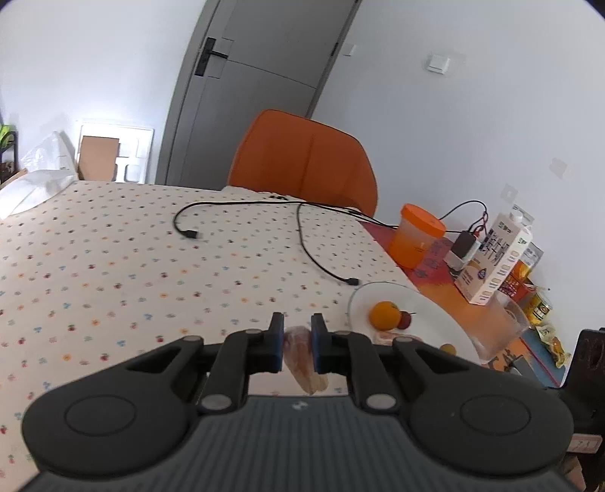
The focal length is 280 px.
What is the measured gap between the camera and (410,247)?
523 millimetres

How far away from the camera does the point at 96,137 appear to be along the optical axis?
1.157 metres

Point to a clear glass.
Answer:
[503,326]

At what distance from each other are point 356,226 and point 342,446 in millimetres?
586

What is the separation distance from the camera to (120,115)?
1204 millimetres

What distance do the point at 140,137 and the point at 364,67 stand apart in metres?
1.307

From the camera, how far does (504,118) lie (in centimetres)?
67.6

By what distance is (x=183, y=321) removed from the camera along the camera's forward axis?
0.251m

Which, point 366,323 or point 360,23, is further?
point 360,23

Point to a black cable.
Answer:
[300,236]

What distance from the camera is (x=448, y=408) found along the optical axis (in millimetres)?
52

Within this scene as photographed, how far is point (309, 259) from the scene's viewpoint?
428 millimetres

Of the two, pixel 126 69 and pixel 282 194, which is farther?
pixel 126 69

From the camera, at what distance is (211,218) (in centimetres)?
42.2

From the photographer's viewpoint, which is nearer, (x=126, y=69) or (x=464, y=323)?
(x=464, y=323)

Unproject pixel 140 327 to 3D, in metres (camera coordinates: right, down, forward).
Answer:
(-0.145, 0.069, 0.223)

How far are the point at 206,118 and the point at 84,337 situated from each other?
5.107 feet

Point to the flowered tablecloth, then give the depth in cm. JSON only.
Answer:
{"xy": [114, 265], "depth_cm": 26.6}

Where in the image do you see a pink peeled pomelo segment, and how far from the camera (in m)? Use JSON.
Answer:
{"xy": [303, 363], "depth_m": 0.137}

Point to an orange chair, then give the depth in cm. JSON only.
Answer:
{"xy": [306, 163], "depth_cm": 79.8}

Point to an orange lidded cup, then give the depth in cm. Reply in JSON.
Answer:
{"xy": [416, 235], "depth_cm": 50.8}

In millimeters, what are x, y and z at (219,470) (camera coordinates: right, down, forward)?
(-14, 39, 38)

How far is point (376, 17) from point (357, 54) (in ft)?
0.919
